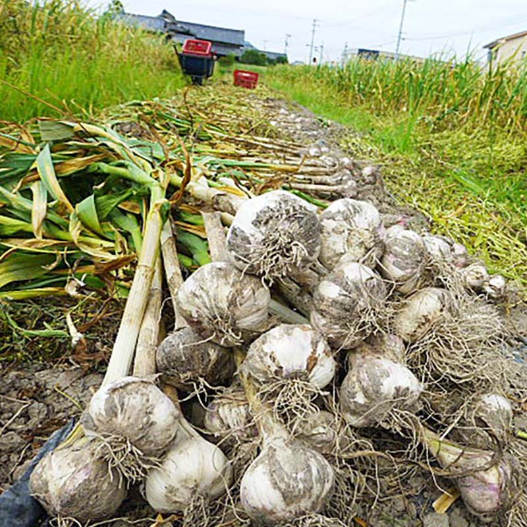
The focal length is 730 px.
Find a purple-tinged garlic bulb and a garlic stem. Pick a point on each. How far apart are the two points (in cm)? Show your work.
Purple-tinged garlic bulb: at (77, 483), depth ≈ 50.6 cm
Garlic stem: at (149, 329), depth ≈ 62.6 cm
Difference across the image ≈ 10.1 cm
Depth difference = 62.6 - 50.6 = 12.0 cm
Distance = √(difference across the image² + depth difference²) = √(10.1² + 12.0²) = 15.7 cm
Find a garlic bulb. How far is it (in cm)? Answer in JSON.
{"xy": [134, 414], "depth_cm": 50.8}
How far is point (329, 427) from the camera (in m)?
0.55
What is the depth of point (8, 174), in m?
0.84
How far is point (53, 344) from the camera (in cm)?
72.1
